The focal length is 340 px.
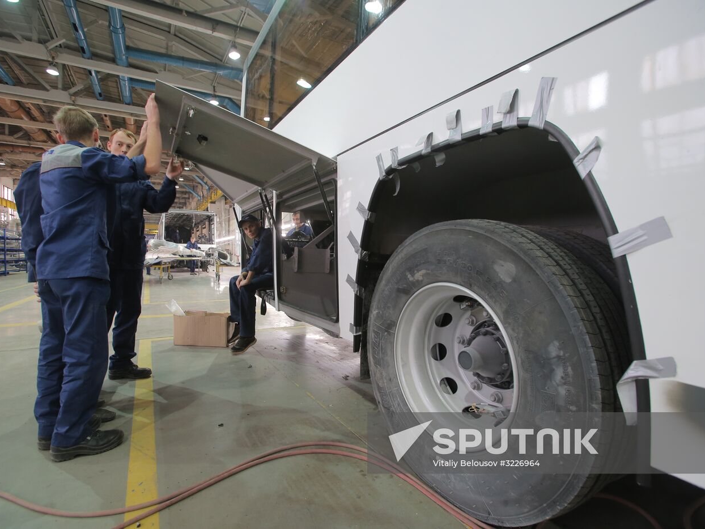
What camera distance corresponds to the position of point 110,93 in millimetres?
9620

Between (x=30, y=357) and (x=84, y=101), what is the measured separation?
8513mm

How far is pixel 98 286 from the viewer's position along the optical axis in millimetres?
1623

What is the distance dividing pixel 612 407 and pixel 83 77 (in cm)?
1249

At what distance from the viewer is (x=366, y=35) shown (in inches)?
69.0

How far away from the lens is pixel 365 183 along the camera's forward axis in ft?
5.60

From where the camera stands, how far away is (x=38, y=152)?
14.2m

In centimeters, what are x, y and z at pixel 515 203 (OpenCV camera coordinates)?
(87, -33, 185)

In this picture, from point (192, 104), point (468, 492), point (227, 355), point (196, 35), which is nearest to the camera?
point (468, 492)

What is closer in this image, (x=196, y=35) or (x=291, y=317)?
(x=291, y=317)

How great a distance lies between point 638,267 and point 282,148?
1.79m

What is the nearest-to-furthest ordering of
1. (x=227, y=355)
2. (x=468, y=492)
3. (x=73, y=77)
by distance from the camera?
(x=468, y=492)
(x=227, y=355)
(x=73, y=77)

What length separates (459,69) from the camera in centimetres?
123

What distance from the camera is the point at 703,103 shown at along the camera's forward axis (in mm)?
690

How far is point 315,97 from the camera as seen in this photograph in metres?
2.31

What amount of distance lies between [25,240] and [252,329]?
180 cm

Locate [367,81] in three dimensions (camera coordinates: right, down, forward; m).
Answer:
(0.07, -0.94, 1.75)

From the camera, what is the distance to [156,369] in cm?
279

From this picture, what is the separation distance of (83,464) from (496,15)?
249 centimetres

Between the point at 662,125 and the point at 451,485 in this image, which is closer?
the point at 662,125

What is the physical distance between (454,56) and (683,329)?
1085 millimetres

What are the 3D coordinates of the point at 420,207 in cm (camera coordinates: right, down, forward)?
(39, -33, 196)

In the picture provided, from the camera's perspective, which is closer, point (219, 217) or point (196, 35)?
point (196, 35)
